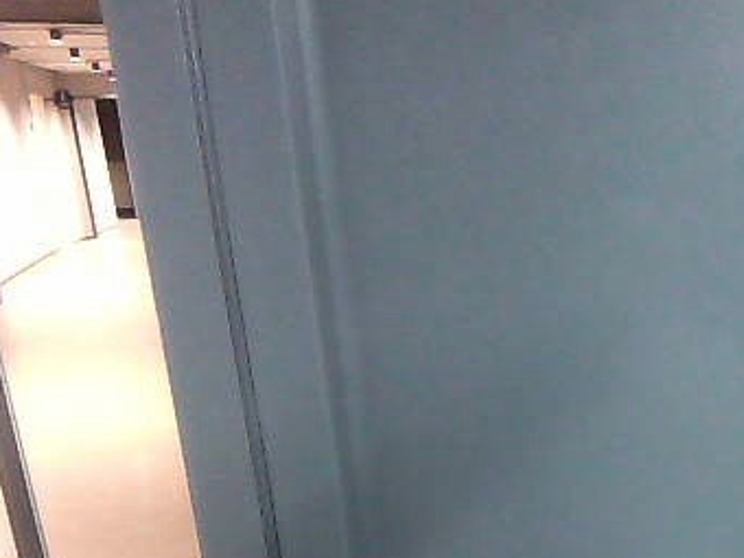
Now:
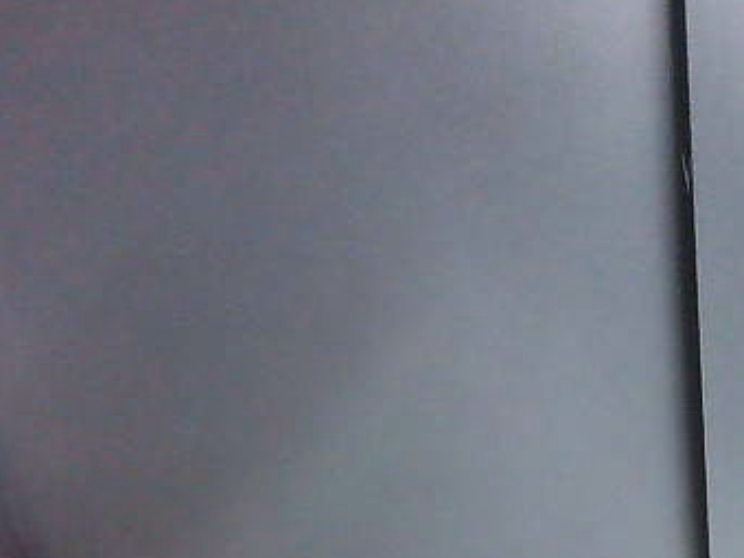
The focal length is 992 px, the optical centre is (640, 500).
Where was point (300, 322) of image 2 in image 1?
out of view
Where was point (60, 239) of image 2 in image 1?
out of view
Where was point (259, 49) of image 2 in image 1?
out of view
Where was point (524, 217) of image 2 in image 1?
out of view
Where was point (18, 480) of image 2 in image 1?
out of view
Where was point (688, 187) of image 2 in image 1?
out of view
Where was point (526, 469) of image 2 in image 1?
out of view
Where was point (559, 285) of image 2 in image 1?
out of view
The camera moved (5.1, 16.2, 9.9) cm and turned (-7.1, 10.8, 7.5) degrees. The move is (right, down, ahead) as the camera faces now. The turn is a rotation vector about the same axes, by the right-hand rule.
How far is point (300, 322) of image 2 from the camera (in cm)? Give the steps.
Match in image 1: out of view, so can't triangulate
Depth ≈ 28.4 cm
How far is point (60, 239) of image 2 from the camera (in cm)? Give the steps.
Match in image 1: out of view, so can't triangulate
Depth ≈ 26.6 cm
